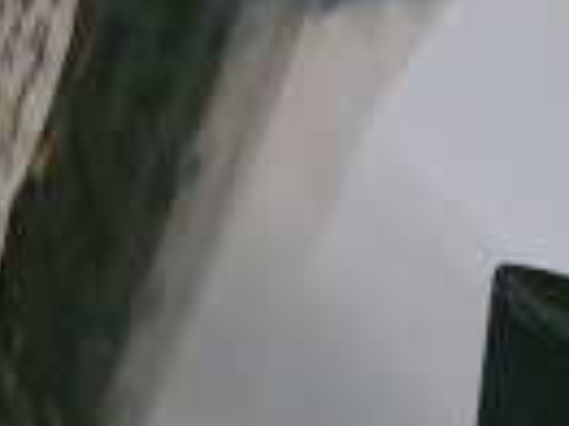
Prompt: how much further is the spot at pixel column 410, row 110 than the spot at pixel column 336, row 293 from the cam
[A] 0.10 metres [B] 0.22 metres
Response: A

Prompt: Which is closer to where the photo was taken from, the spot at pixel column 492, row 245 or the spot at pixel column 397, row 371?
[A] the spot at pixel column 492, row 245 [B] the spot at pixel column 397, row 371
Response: B

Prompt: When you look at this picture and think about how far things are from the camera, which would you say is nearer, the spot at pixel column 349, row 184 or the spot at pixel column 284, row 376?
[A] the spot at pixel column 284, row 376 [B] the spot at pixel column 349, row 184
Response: A

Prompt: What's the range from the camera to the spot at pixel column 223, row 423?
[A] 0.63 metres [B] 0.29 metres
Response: B

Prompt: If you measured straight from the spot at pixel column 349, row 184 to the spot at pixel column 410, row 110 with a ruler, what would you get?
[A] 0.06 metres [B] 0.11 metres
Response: A

